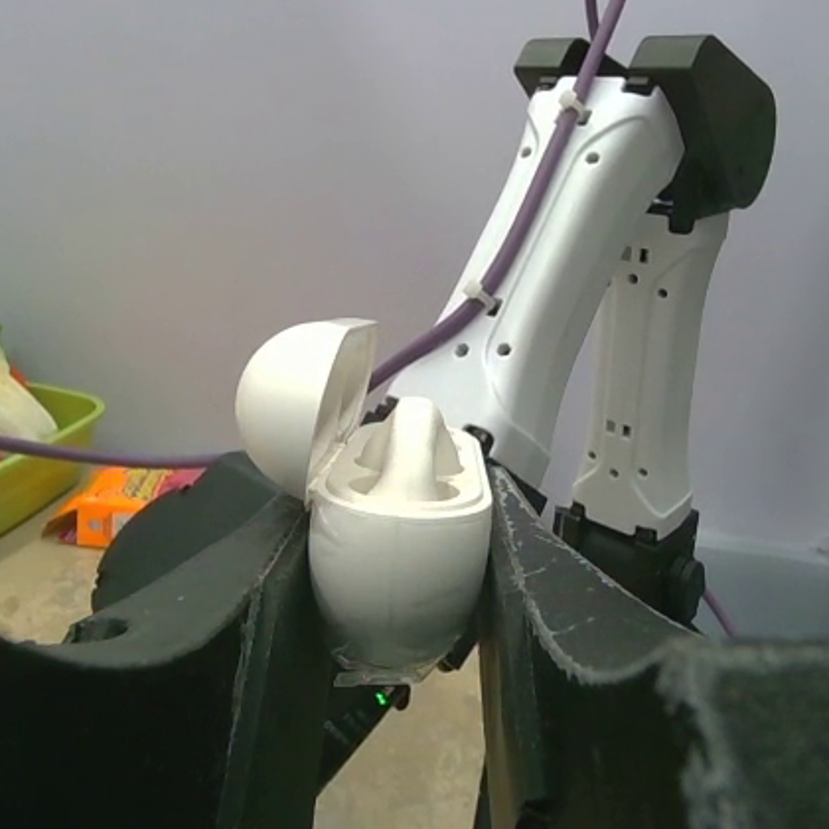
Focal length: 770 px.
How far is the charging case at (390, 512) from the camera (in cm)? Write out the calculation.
Actual size ≈ 4.9 cm
Edge pixels: (308, 324), (449, 646)
Apparent size = √((449 - 308)² + (646 - 324)²) = 352 px
Distance from the camera = focal length · actual size / apparent size = 770 · 4.9 / 352 = 10.7 cm
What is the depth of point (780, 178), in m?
0.71
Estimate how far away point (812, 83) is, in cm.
68.8
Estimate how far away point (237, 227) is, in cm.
80.7
